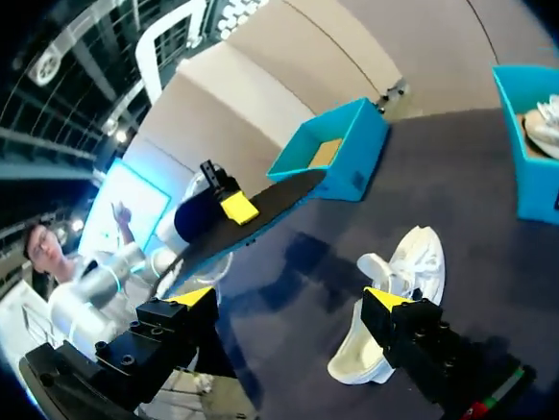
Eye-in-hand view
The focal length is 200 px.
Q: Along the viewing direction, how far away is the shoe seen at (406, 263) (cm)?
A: 25.0
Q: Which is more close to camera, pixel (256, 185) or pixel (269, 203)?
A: pixel (269, 203)
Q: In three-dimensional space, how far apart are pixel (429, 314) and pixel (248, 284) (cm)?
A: 72.6
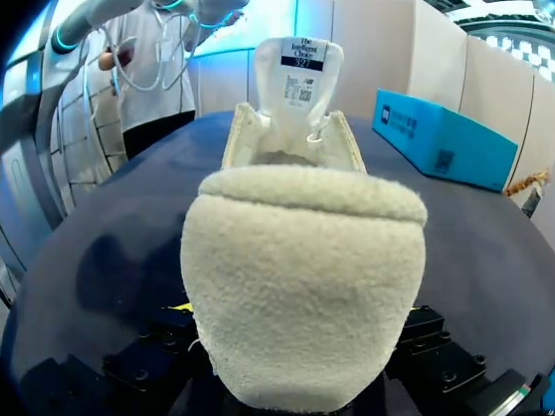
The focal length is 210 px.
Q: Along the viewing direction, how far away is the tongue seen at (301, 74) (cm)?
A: 13.2
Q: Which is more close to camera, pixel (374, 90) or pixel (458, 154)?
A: pixel (458, 154)
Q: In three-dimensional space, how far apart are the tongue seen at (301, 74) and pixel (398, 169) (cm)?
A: 29.6
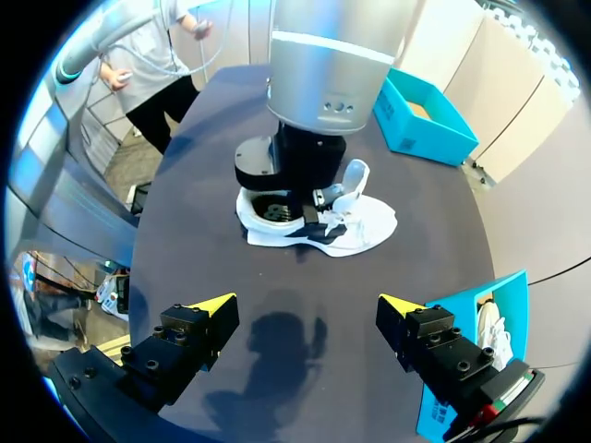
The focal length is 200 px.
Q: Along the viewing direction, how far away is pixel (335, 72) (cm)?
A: 9.6
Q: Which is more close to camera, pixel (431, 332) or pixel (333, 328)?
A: pixel (431, 332)
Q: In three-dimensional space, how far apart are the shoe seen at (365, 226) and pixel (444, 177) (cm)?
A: 39.7
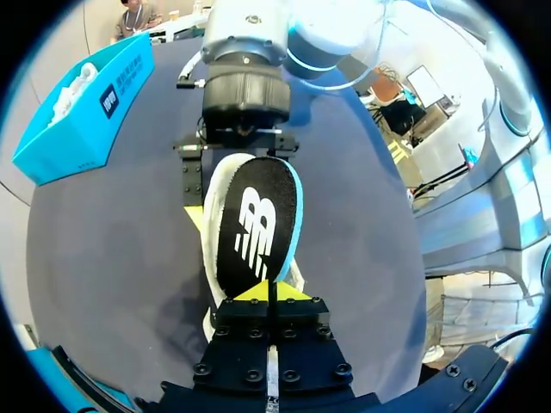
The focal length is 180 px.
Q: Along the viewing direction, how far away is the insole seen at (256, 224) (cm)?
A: 12.6
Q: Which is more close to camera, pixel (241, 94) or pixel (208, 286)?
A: pixel (241, 94)
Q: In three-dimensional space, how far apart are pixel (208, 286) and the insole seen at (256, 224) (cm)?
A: 13.9
